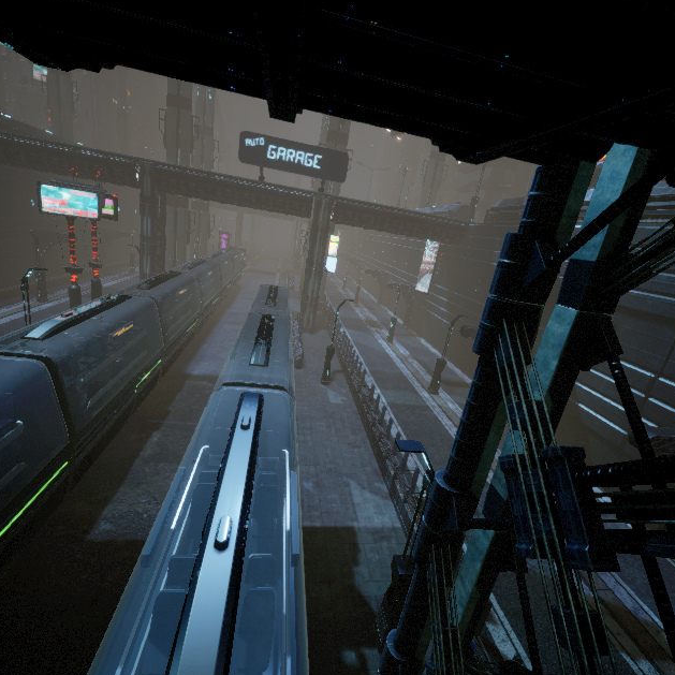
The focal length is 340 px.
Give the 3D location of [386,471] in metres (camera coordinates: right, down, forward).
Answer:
(2.04, 5.53, 14.15)

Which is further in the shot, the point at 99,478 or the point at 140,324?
the point at 140,324

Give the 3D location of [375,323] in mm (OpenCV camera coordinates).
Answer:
(4417, -1636, 40131)

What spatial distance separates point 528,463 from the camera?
2.97 metres

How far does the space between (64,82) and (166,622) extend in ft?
184

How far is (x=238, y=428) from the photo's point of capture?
7.13 meters

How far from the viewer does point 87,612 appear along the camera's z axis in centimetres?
908

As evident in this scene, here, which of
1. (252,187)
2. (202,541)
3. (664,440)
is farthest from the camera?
(252,187)

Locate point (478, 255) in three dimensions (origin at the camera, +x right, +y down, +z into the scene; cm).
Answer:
(1165, -675, 2833)

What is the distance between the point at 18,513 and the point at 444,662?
10.3 meters

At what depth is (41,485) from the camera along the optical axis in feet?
30.7

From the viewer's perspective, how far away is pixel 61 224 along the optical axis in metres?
36.8

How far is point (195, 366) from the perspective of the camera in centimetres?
2409

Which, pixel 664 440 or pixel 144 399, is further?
pixel 144 399

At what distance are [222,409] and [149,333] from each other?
10545 millimetres

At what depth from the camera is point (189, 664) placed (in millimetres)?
3421

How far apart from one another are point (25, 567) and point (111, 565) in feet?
7.27

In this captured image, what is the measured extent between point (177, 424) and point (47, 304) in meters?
20.1

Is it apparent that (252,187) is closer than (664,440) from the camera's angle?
No

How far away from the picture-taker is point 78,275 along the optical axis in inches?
1534

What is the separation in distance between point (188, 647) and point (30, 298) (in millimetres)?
35260

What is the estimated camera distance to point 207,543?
15.0 feet

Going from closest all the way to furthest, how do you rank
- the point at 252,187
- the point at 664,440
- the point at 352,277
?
the point at 664,440, the point at 252,187, the point at 352,277
